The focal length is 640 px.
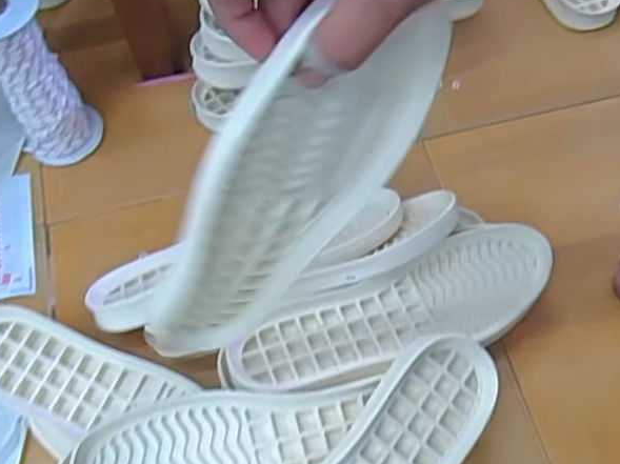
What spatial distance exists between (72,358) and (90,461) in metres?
0.12

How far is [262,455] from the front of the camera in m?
0.46

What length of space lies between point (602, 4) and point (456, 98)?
21.2 cm

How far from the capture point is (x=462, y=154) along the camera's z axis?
66.3cm

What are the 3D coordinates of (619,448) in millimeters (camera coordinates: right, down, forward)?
(261, 183, 524)

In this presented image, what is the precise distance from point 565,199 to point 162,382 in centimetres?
42.8

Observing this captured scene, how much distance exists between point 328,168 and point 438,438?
23.3cm

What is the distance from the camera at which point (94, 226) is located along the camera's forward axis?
659mm

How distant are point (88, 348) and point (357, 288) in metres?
0.23

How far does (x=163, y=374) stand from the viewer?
20.71 inches

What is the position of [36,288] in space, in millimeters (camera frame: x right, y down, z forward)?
(-264, 56, 618)

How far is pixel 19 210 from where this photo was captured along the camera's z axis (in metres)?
0.66

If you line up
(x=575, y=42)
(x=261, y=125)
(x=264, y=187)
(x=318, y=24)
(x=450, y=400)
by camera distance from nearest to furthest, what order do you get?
(x=318, y=24) < (x=261, y=125) < (x=264, y=187) < (x=450, y=400) < (x=575, y=42)

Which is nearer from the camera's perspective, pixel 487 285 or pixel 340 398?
pixel 340 398

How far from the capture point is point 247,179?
33.0 centimetres

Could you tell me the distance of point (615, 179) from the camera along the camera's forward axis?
653 mm

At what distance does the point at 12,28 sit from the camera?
553 millimetres

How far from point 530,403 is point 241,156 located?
371 mm

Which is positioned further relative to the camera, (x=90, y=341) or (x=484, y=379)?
(x=90, y=341)

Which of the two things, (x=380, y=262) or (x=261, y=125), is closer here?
(x=261, y=125)

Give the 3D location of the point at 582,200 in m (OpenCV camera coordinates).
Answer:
(0.273, -0.030, 0.644)

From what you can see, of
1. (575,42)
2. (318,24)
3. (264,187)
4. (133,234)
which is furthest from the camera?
(575,42)

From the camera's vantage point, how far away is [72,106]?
65.5cm
